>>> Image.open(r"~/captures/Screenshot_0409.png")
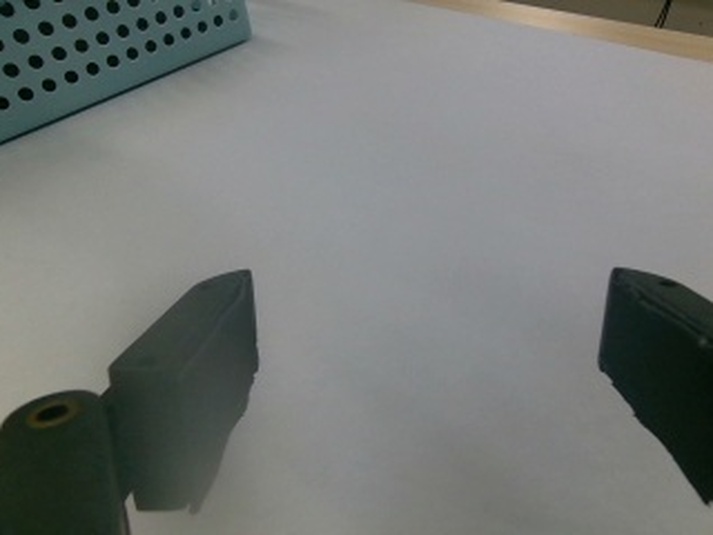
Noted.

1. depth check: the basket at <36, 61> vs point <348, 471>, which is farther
basket at <36, 61>
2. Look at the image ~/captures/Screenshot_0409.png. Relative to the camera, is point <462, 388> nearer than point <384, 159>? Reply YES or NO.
YES
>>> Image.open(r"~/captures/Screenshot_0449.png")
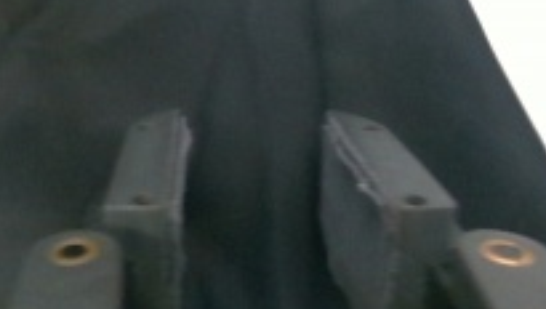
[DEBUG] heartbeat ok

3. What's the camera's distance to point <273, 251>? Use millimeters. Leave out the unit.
104
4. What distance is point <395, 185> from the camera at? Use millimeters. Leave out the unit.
79
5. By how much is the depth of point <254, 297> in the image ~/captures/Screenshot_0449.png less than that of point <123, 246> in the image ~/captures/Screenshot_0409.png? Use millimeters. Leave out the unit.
139
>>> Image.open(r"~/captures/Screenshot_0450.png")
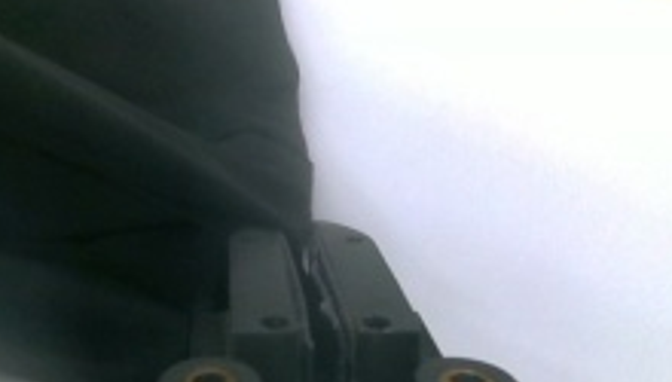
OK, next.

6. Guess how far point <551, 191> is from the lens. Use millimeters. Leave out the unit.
237
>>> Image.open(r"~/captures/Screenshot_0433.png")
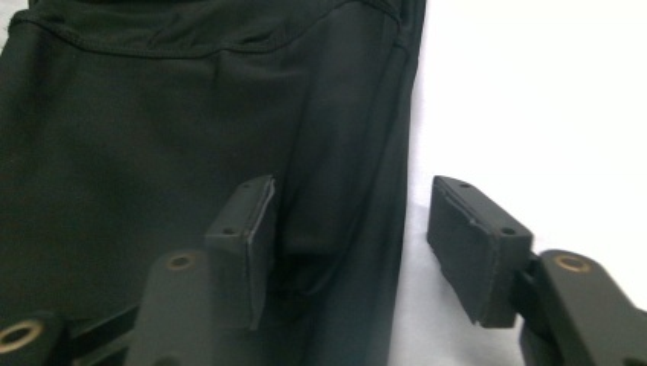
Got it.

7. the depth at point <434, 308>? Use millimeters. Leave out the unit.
114
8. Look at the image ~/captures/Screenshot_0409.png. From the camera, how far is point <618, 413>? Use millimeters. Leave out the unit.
152
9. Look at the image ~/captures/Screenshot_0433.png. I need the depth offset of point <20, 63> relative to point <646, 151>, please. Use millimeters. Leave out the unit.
39
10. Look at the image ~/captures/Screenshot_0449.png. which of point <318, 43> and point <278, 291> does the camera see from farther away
point <318, 43>
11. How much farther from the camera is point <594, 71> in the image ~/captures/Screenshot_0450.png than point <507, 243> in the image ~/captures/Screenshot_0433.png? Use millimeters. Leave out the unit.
219
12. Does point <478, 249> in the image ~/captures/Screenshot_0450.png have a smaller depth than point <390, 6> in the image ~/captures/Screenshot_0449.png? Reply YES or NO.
NO
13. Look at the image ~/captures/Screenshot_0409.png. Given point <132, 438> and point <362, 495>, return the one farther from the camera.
point <362, 495>
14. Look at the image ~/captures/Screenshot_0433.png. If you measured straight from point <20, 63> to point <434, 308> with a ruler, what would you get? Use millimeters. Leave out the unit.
225
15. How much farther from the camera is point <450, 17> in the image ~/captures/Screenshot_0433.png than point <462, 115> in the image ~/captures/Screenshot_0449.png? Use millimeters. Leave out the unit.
53
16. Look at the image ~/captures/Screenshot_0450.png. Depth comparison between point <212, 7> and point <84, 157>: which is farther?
point <212, 7>
